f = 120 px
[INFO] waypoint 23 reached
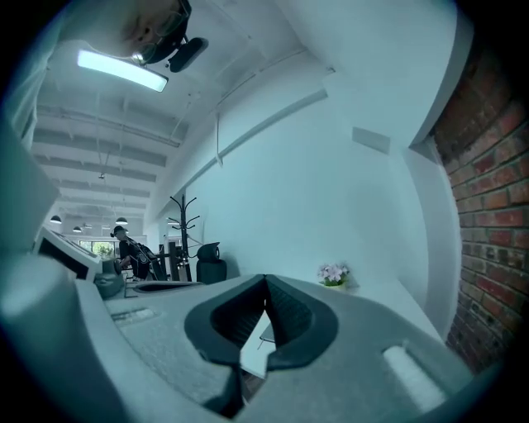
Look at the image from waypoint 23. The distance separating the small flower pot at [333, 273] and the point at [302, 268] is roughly 28.3 cm.
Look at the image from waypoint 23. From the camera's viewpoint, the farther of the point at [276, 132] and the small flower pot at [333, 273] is the point at [276, 132].
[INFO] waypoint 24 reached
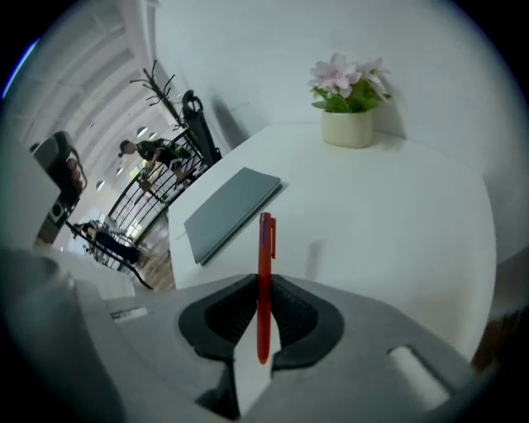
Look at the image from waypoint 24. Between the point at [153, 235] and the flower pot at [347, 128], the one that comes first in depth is the flower pot at [347, 128].
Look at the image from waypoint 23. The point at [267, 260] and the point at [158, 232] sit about 488.1 cm from each other.
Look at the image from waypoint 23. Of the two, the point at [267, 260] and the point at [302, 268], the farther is the point at [267, 260].
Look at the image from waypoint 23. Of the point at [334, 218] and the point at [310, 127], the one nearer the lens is the point at [334, 218].
